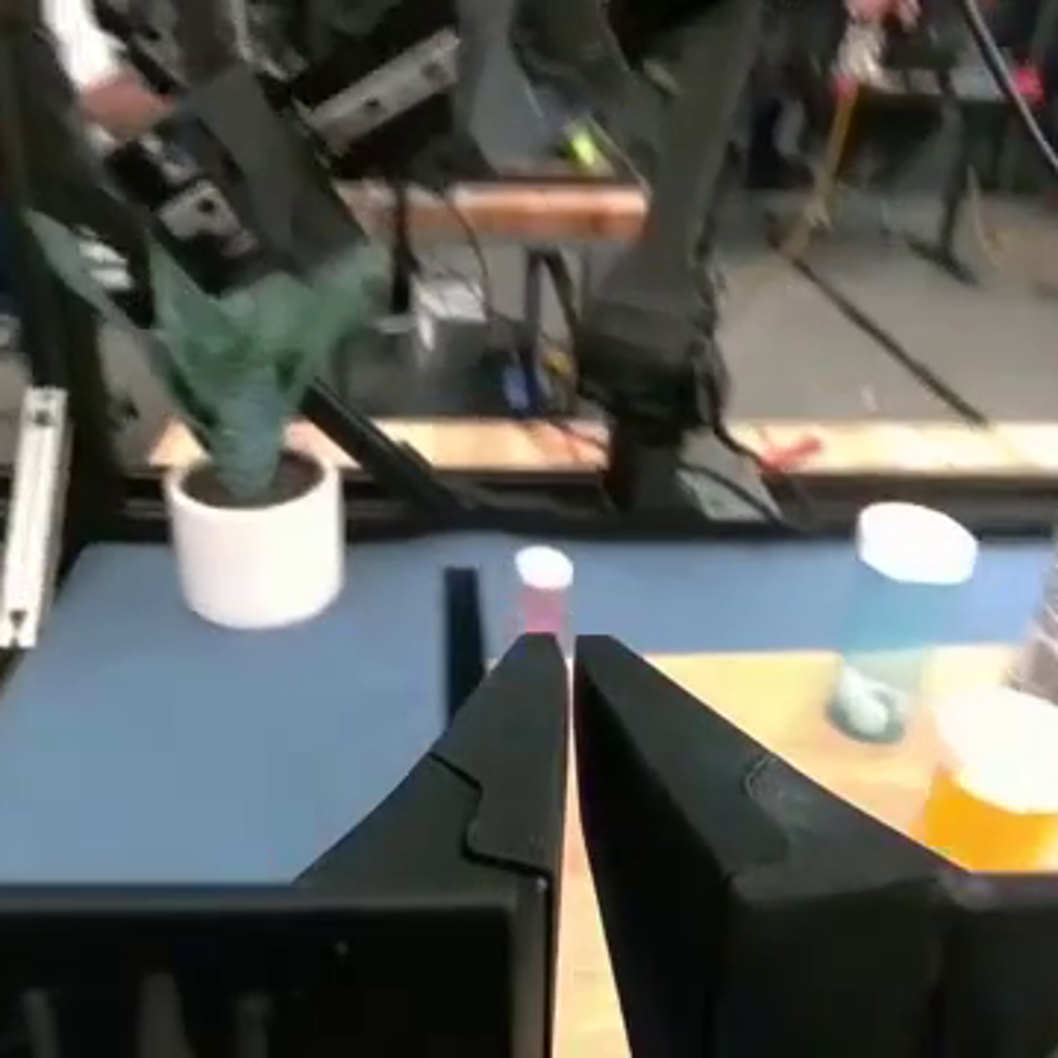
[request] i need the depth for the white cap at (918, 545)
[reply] Approximately 23.4 cm.
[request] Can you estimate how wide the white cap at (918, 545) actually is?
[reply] That'd be about 3.1 cm.
